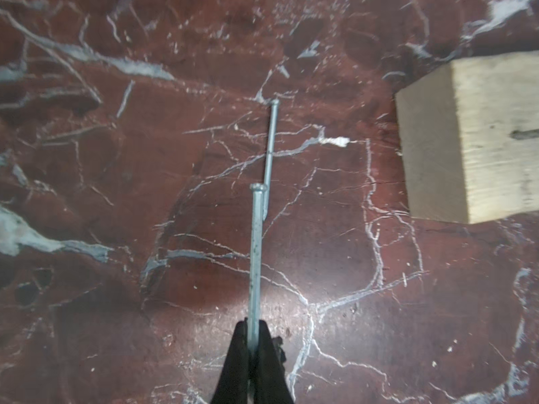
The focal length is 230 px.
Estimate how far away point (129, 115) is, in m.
0.133
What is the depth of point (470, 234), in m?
0.161
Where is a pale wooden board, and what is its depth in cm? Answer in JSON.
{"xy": [512, 91], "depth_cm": 11.9}
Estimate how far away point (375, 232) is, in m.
0.152
